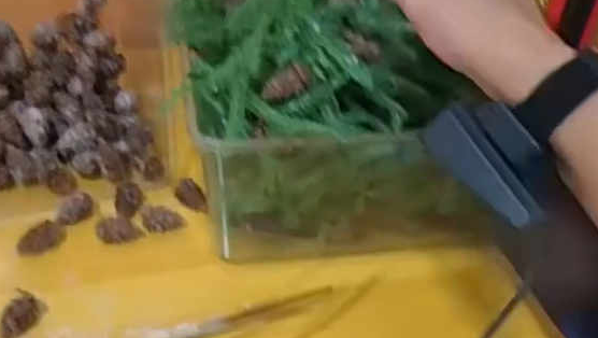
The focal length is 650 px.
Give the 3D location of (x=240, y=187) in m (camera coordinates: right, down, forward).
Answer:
(-0.046, 0.015, 0.507)

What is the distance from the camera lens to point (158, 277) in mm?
522

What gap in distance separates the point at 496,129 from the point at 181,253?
32.0 centimetres

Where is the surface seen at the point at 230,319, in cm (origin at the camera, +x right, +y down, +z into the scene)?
(-5.2, 11.4, 49.6)

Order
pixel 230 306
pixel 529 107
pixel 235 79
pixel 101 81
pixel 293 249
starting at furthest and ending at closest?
pixel 101 81 > pixel 293 249 > pixel 230 306 > pixel 235 79 > pixel 529 107

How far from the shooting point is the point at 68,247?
537 millimetres

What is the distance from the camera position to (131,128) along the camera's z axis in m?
0.618

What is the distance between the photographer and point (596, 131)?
286 millimetres

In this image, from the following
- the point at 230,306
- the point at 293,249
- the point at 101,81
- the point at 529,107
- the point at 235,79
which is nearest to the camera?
the point at 529,107

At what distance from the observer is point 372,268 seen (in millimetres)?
548

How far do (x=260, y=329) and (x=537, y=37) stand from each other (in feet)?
0.960

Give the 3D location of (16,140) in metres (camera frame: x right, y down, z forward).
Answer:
(-0.250, -0.025, 0.570)

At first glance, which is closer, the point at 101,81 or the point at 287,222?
the point at 287,222

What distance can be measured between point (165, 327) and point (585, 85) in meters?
0.335

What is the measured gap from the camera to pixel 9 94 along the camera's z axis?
59.2cm

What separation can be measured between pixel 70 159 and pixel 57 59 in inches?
4.13

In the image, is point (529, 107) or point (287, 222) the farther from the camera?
point (287, 222)

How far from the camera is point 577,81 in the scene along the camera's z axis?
0.978 feet

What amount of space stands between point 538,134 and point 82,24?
0.456m

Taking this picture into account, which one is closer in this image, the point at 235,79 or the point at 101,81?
the point at 235,79

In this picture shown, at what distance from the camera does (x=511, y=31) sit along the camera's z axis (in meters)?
0.320

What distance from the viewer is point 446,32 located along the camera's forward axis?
0.347m

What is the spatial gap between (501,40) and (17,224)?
427 millimetres
